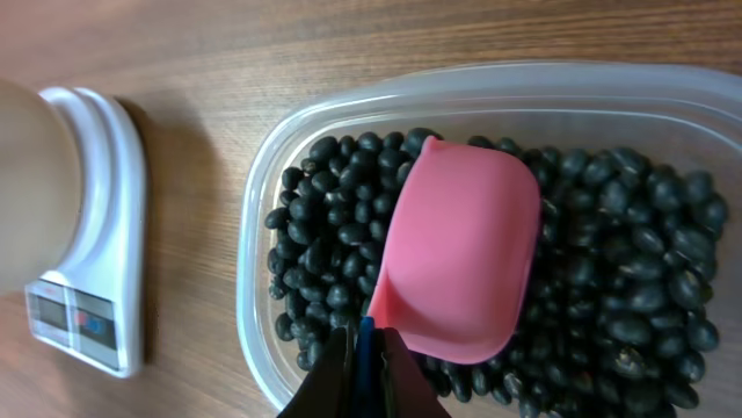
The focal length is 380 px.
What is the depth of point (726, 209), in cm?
10.3
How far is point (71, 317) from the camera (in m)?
0.308
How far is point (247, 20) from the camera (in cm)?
24.3
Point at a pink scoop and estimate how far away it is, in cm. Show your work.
Position in the image: (452, 283)
Edges: (432, 355), (486, 150)
Apparent span = sqrt((486 - 432)^2 + (355 - 150)^2) = 212 px
Real span: about 6.5 cm
Distance from the camera = focal length * real span / apparent span = 380 * 6.5 / 212 = 11.7 cm
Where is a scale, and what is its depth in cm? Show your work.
Position in the image: (84, 297)
Edges: (83, 360), (88, 90)
Apparent span = sqrt((88 - 83)^2 + (360 - 90)^2) = 270 px
Real span: about 21.7 cm
Distance from the camera = focal length * real span / apparent span = 380 * 21.7 / 270 = 30.5 cm
